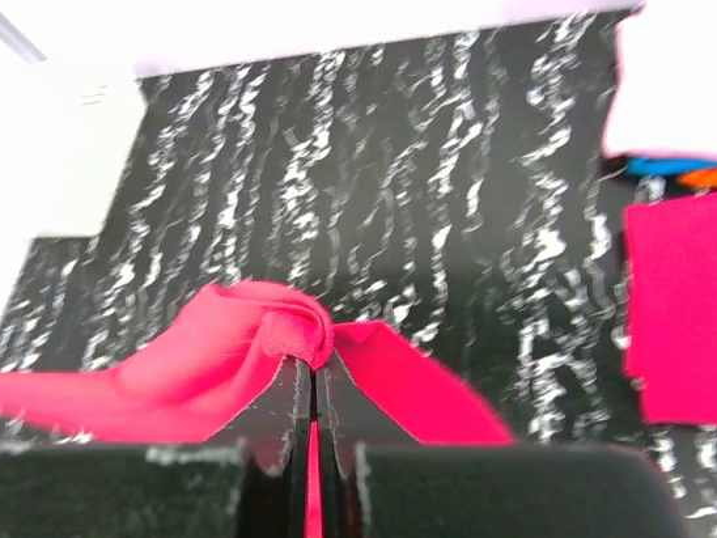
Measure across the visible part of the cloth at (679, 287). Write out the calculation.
Actual size ≈ 22.1 cm
Edges: (679, 199), (679, 422)
Size in pixels = 422 - 199 = 223 px
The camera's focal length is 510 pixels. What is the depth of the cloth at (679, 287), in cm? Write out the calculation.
Distance from the camera = focal length × actual size / size in pixels = 510 × 22.1 / 223 = 50.5 cm
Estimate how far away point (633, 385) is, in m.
0.51
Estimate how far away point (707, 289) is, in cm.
47.5
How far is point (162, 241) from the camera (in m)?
0.80
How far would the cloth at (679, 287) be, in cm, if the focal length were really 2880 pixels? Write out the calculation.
Distance from the camera = focal length × actual size / size in pixels = 2880 × 22.1 / 223 = 285.4 cm
